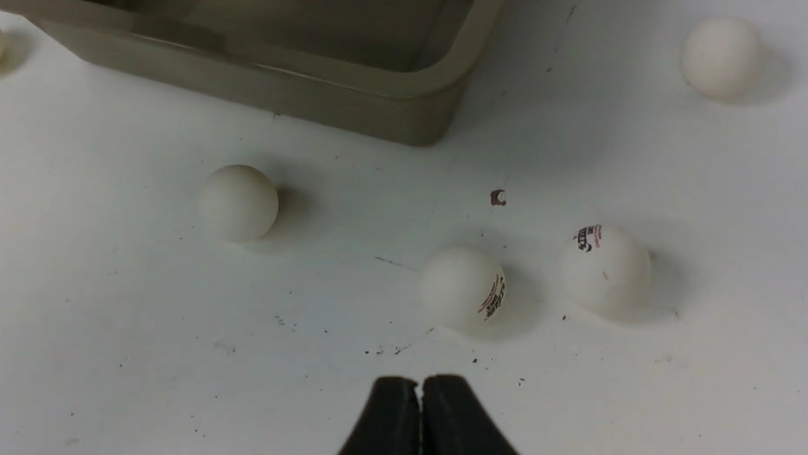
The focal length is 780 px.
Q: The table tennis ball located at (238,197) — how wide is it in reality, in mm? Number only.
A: 39
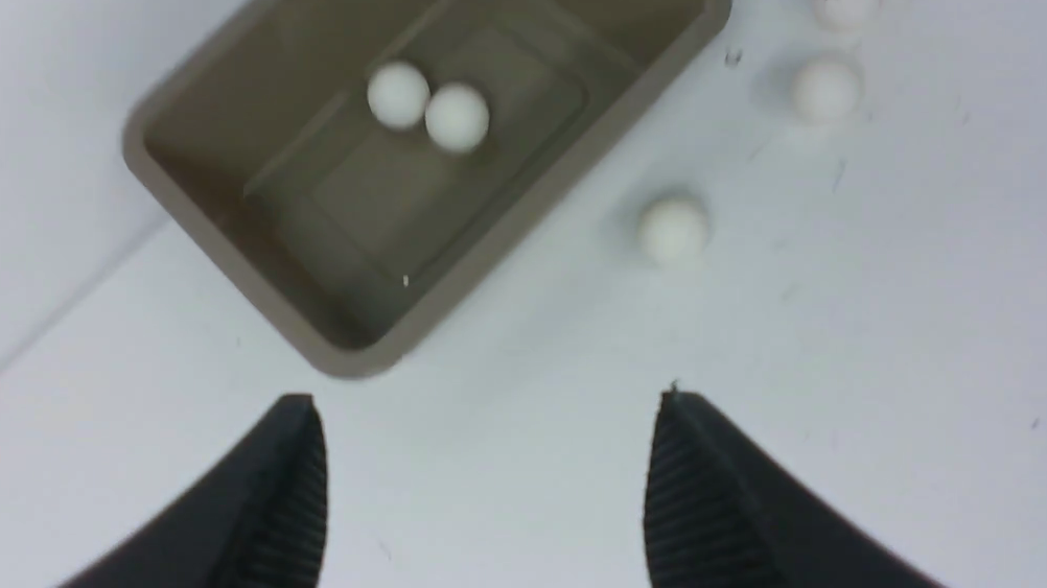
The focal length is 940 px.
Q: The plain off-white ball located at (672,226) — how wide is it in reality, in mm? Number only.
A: 40
